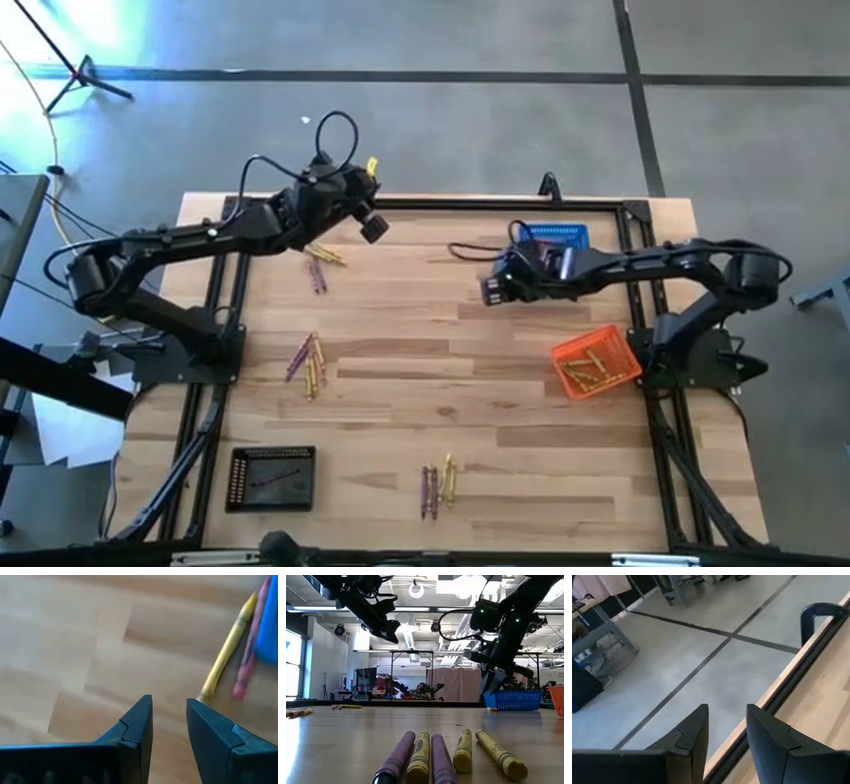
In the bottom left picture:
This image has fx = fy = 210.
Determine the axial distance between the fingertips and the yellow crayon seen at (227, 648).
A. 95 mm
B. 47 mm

B

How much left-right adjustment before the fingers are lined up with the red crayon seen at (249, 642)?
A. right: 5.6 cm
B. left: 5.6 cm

A

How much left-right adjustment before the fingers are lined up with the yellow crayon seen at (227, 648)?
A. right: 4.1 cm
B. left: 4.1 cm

A

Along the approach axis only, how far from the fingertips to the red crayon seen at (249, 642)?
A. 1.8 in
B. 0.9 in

A

